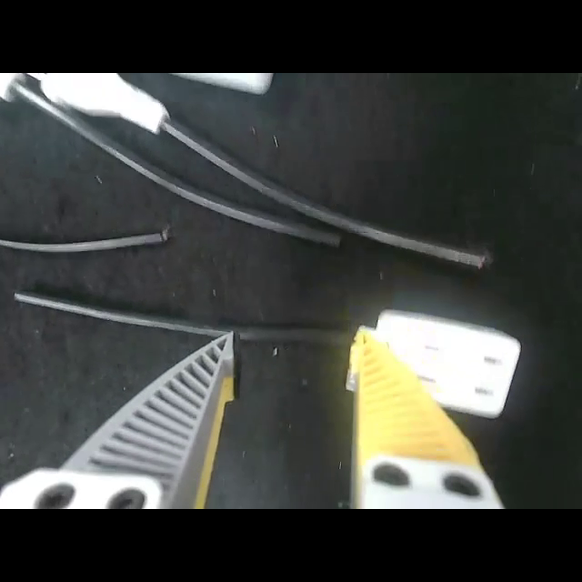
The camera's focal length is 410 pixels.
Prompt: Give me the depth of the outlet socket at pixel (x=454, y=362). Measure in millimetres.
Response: approx. 149mm

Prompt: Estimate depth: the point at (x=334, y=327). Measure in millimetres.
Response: approx. 167mm

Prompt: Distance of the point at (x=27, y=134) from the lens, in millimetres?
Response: approx. 160mm

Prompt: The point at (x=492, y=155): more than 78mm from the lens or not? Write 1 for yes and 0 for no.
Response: 1

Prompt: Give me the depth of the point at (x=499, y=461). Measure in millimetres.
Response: approx. 174mm

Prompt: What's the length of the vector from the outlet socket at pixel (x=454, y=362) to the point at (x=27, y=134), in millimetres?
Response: approx. 182mm

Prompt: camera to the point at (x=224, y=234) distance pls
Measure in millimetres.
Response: approx. 163mm

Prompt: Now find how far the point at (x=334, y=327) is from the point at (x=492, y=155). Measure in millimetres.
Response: approx. 90mm

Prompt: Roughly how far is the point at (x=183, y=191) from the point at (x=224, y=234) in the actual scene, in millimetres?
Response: approx. 23mm

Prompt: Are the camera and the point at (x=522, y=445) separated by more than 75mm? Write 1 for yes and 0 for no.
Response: 1

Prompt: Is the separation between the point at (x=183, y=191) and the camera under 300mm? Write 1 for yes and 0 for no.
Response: 1

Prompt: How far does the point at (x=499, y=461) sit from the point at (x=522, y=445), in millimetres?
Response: approx. 11mm

